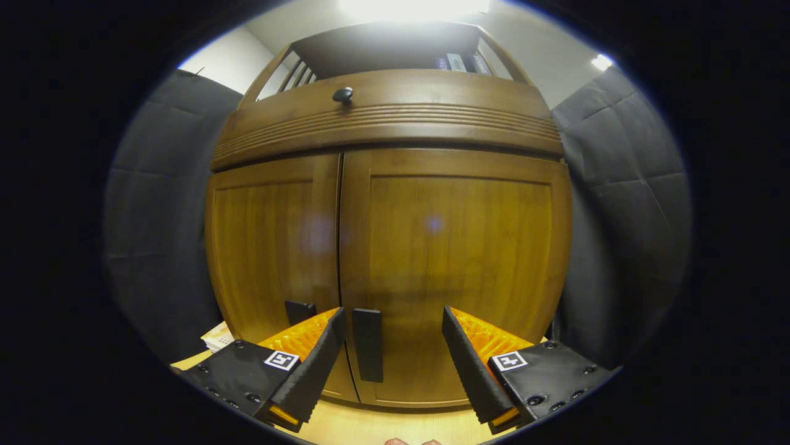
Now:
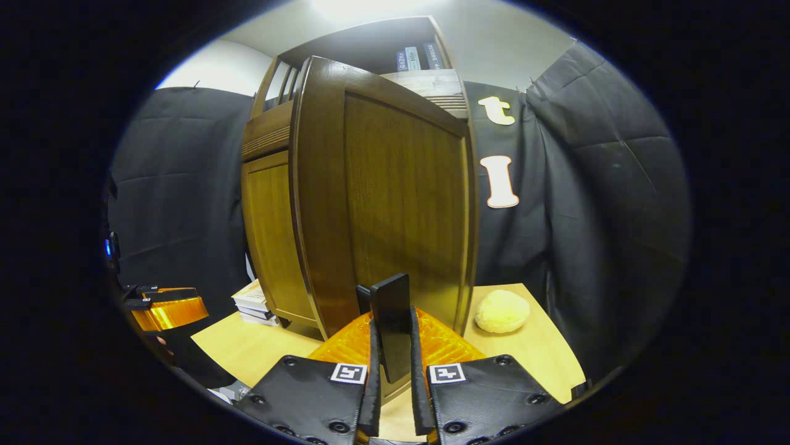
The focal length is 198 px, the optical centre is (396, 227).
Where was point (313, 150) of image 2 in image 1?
moved
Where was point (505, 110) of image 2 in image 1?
hidden
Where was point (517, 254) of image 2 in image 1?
hidden
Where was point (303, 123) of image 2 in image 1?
moved
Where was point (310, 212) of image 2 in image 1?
moved
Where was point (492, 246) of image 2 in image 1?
hidden
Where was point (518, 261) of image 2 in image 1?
hidden
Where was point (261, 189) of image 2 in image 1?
[238, 209]
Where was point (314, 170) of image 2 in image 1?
moved
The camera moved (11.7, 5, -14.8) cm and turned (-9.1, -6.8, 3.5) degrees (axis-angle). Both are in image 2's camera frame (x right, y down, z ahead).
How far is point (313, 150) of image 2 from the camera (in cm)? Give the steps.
Same point in image 1: it moved, so can't triangulate
Depth by eye ≈ 12.0 cm
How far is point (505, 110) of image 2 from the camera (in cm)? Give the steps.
Same point in image 1: hidden, so can't triangulate
Depth by eye ≈ 85.7 cm
